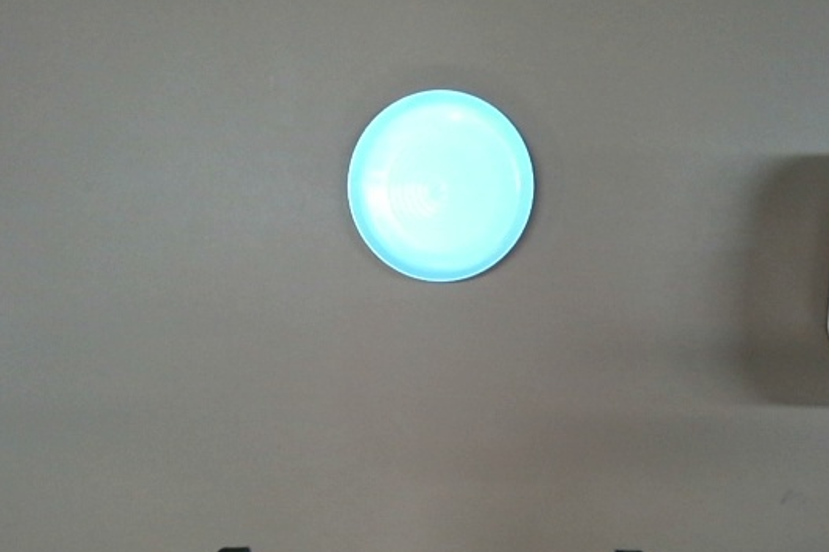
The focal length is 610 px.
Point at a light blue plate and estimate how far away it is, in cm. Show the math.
Pixel: (442, 186)
Opposite edges: (373, 118), (507, 252)
Span in the image = √((507 - 373)² + (252 - 118)²) = 190 px
Actual span ≈ 18.6 cm
Depth = focal length · actual span / span in the image = 610 · 18.6 / 190 = 59.7 cm
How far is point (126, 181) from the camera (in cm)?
63.0
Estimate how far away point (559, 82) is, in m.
0.602
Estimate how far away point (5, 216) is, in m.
0.640
